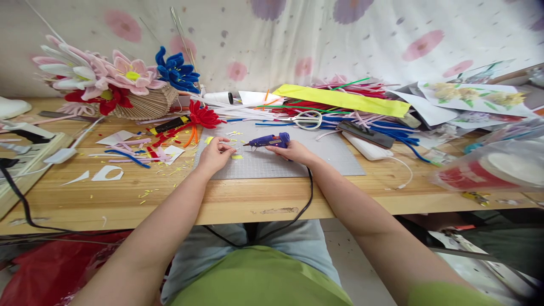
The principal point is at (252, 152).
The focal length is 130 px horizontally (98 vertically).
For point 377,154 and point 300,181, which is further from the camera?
point 377,154

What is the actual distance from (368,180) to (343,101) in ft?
1.102

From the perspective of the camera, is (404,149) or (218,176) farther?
(404,149)

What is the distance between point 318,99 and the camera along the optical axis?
47.0cm

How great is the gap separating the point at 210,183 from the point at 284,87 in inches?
20.76

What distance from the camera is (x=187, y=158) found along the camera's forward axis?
14.46 inches

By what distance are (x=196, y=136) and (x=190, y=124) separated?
7.2cm

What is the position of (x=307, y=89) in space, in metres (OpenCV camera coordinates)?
(0.204, -0.309, 0.498)

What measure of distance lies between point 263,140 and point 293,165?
123 mm

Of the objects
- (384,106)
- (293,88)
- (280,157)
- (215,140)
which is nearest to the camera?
(215,140)

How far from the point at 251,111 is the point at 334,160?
0.347 metres

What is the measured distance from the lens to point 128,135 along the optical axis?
1.369 ft

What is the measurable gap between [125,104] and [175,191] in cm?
33.5

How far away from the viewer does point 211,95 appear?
1.597 feet

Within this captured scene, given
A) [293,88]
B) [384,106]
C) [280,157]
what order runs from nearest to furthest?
[280,157] < [384,106] < [293,88]

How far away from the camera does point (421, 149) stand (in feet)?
1.437

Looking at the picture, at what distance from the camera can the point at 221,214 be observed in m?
0.278

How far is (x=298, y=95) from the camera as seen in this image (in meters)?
0.501

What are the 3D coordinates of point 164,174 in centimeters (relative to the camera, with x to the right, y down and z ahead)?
(-21.9, 7.0, 33.5)

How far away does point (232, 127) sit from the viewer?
0.459 metres

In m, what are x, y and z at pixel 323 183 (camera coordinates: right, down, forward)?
(0.151, 0.087, 0.287)

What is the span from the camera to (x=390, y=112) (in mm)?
410
